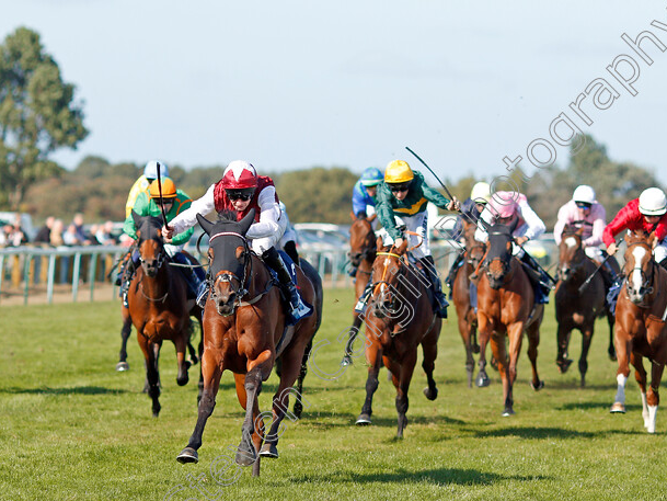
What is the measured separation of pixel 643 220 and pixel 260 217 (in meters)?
6.84

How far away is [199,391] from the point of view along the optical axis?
64.2 feet

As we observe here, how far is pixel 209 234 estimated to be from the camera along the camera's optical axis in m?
12.4

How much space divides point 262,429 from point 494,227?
692 centimetres

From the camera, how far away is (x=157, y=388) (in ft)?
60.4

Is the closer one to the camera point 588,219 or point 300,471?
point 300,471

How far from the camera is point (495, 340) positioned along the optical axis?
21.1 meters

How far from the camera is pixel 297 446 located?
16.2 m

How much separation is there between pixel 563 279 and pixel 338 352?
6523mm

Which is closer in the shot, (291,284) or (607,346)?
(291,284)

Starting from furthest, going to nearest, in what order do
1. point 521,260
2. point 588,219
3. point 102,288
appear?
point 102,288 → point 588,219 → point 521,260

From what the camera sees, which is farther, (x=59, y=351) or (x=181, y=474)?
(x=59, y=351)

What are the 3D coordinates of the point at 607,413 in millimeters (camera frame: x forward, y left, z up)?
(20668, -2862, -1706)

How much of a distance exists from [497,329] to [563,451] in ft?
14.7

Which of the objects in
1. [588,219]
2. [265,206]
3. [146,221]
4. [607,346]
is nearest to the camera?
[265,206]

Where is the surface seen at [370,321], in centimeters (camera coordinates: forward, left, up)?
(1730, -33, -62)

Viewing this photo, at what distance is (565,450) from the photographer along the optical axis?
16539 mm

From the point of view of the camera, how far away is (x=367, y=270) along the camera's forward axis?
20.8m

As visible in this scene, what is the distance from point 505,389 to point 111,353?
29.8 feet

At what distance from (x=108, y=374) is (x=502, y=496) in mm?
11773

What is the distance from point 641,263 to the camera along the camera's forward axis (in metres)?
18.3

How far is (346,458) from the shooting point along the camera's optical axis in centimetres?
1507

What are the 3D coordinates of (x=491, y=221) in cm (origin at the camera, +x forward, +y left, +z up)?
(2456, -196, 35)
